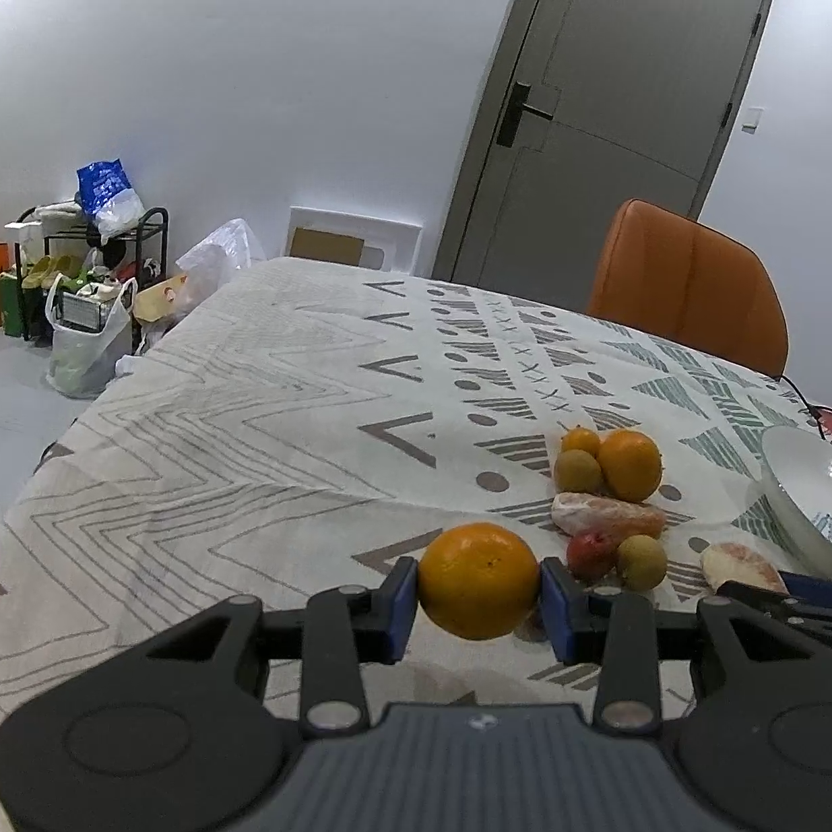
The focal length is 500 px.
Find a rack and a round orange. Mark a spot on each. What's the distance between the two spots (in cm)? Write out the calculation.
Rack: at (155, 223), depth ~ 135.5 cm
Round orange: at (477, 572), depth ~ 13.6 cm
Difference across the image ~ 141.9 cm
Depth difference = 135.5 - 13.6 = 121.9 cm
Total distance = sqrt(difference across the image**2 + depth difference**2) = sqrt(141.9**2 + 121.9**2) = 187.1 cm
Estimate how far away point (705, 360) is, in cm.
58.4
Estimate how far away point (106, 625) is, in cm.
13.7
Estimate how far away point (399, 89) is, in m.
1.290
